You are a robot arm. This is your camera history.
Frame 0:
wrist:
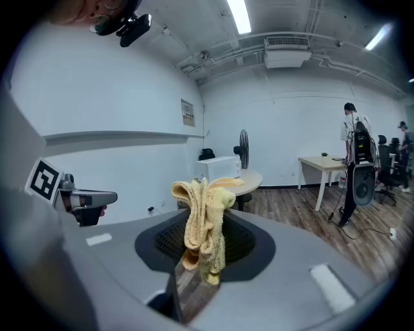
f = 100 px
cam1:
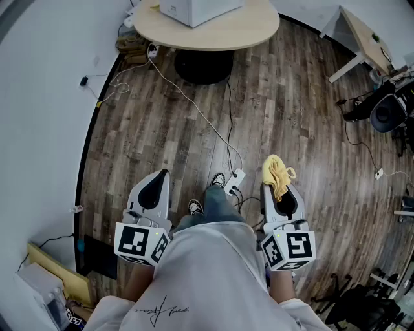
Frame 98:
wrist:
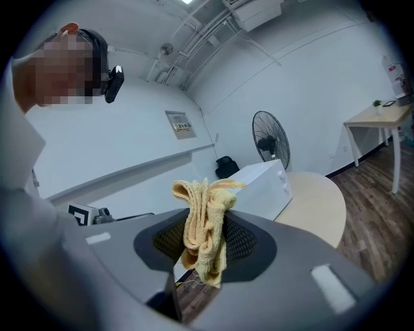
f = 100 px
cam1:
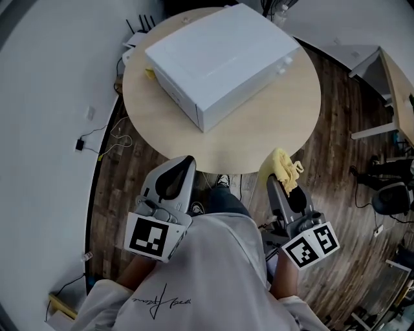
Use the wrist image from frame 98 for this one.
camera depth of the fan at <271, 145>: 1.05 meters
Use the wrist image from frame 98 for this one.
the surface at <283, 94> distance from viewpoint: 1.09 meters
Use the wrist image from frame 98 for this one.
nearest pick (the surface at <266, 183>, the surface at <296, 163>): the surface at <266, 183>
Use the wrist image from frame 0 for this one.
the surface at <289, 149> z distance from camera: 1.79 meters
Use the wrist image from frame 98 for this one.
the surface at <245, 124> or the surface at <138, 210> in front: the surface at <138, 210>
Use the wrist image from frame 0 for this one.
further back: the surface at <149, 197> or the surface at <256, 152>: the surface at <256, 152>
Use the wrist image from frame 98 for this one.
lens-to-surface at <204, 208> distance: 0.09 meters
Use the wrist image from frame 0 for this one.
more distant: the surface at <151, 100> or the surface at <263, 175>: the surface at <263, 175>
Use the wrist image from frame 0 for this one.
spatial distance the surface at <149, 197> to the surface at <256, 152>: 2.29 meters
